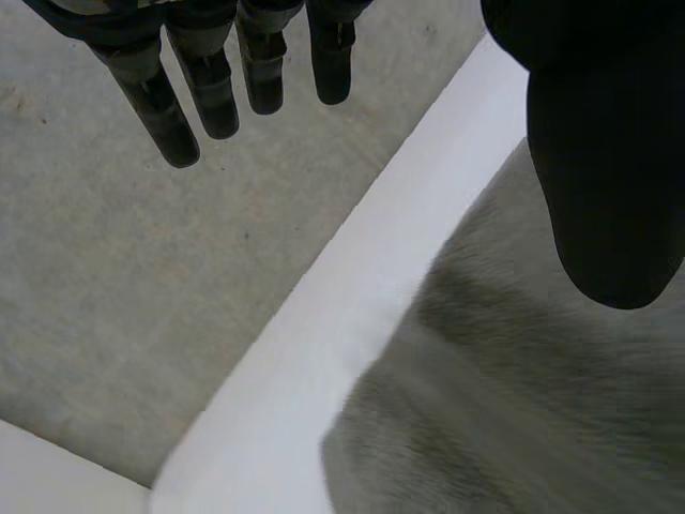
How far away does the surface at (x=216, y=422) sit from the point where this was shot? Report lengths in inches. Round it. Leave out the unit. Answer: 20
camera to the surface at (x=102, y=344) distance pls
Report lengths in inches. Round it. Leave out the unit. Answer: 21
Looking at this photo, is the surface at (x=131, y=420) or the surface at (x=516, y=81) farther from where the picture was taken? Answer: surface at (x=131, y=420)
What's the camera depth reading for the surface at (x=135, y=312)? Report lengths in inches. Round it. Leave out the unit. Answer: 22
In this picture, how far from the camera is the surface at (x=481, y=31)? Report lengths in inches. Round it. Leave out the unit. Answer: 26
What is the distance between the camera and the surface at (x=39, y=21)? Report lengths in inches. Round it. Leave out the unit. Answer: 19
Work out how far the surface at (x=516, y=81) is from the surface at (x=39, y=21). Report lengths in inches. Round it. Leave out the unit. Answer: 22
